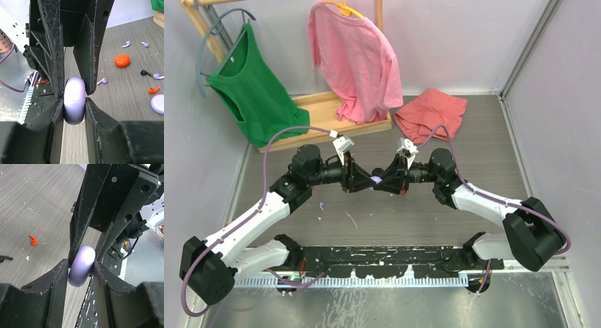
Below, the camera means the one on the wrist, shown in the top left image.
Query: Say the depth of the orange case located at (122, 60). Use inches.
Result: About 17.3 inches from the camera.
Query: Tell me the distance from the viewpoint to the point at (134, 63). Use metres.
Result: The depth is 0.443 metres.
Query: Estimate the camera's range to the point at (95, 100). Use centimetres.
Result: 39.3 centimetres or so.
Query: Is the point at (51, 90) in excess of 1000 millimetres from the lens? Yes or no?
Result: No
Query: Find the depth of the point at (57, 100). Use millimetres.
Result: The camera is 130 millimetres from the point at (57, 100).
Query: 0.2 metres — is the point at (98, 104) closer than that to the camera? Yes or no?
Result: No
